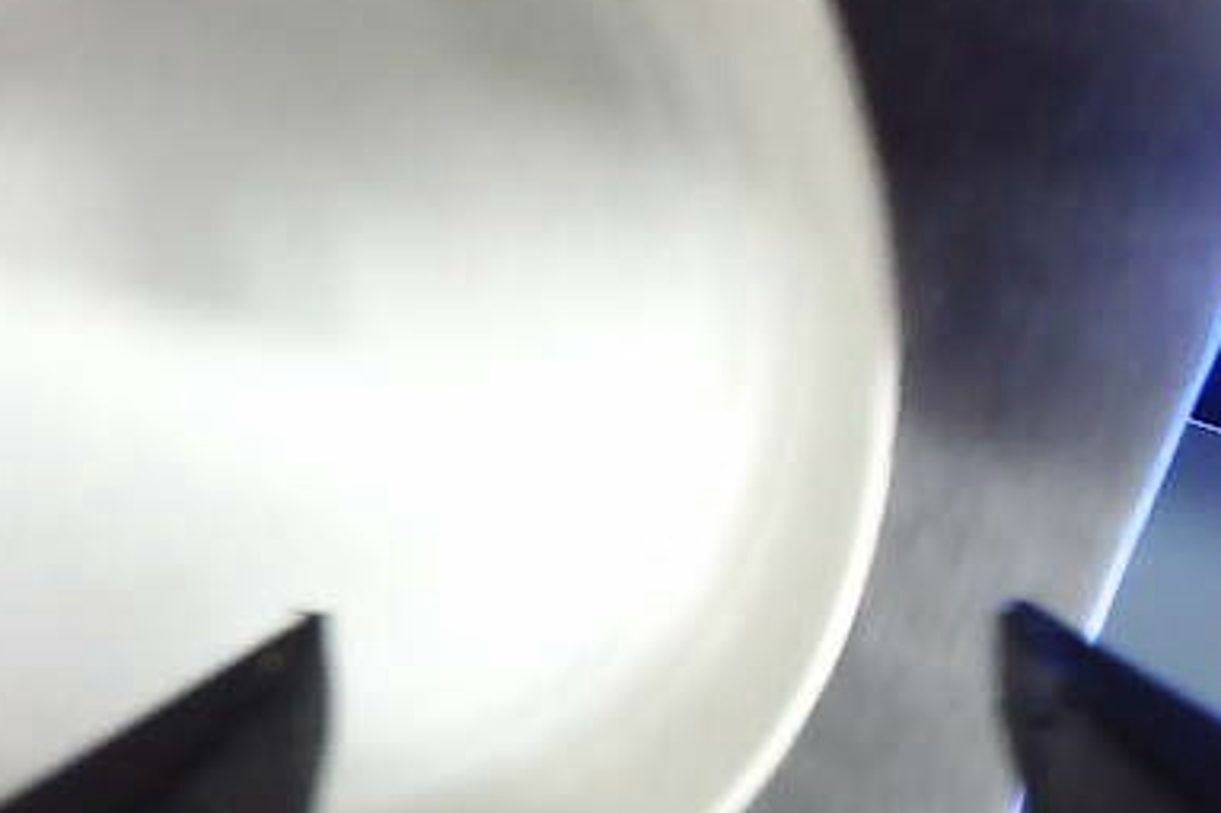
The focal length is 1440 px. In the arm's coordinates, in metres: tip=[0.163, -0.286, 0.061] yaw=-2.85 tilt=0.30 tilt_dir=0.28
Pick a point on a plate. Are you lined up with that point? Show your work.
Plate: at (250, 151)
Going straight down, the gripper lands at: (769, 538)
Error right in the image ≈ -0.061 m
Error up in the image ≈ 0.037 m
Image right, in the arm's axes = (cos(yaw), sin(yaw)) = (cos(-2.85), sin(-2.85)) = (-0.958, -0.287)
Image up, in the arm's axes = (-sin(yaw), cos(yaw)) = (0.287, -0.958)
Move = error right * image right + error up * image up = -0.061 * (-0.958, -0.287) + 0.037 * (0.287, -0.958) = (0.069, -0.018) m
Target = tip + move = (0.163, -0.286) + (0.069, -0.018) = (0.232, -0.304) m
Distance to move = sqrt(0.069^2 + (-0.018)^2) = 0.071 m
Lined up (within 0.02 m)? 0.071 >= 0.02, so no
